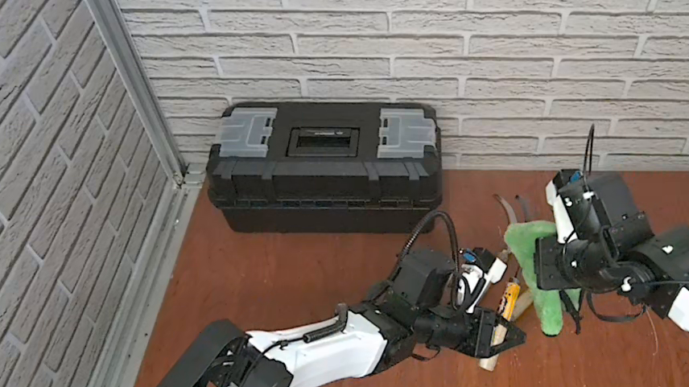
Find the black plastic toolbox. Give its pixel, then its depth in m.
(273, 167), 0.996 m
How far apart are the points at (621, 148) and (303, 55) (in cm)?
68.1
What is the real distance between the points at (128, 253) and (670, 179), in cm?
109.8
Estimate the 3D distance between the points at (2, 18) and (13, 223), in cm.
26.5
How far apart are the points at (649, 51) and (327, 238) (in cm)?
69.1
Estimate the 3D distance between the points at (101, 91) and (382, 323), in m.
0.679
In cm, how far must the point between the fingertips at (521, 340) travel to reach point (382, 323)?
24.9
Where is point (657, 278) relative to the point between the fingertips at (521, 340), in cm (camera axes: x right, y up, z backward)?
7.5, 11.6, 30.8
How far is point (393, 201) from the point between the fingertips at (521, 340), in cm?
34.1
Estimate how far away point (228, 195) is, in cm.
101.9
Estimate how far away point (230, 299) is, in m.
1.030
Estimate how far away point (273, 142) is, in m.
1.029
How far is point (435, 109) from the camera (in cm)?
114.3
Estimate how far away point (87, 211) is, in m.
0.950
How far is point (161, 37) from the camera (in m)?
1.034
